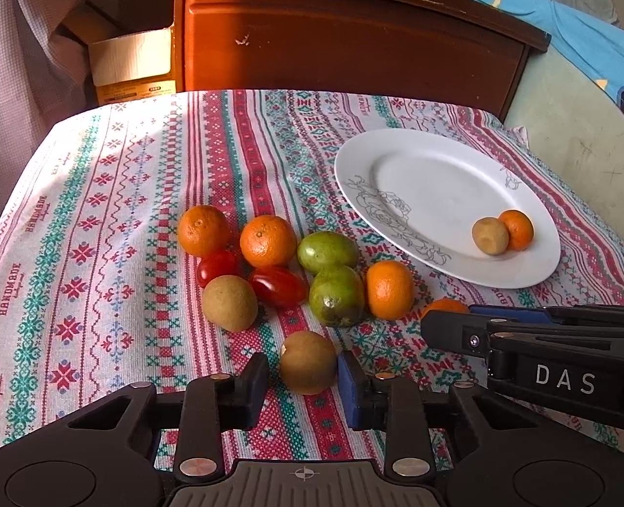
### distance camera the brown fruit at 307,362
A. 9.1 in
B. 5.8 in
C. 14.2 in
B.

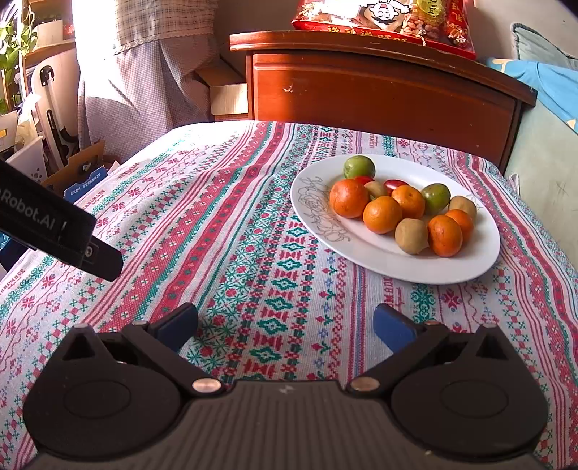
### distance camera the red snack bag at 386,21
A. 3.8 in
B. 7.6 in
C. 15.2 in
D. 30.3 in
C.

